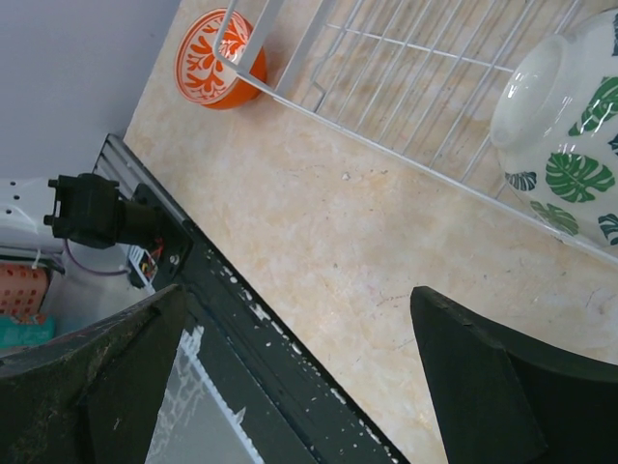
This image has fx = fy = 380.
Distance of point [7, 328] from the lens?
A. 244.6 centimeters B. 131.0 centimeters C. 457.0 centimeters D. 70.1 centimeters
D.
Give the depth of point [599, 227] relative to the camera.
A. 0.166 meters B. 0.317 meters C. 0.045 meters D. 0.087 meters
A.
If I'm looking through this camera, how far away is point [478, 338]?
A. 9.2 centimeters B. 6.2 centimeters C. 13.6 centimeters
A.
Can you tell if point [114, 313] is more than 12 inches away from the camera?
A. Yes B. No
A.
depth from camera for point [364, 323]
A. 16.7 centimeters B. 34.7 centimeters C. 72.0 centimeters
B.
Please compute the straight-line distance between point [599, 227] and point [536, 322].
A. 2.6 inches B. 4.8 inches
B.
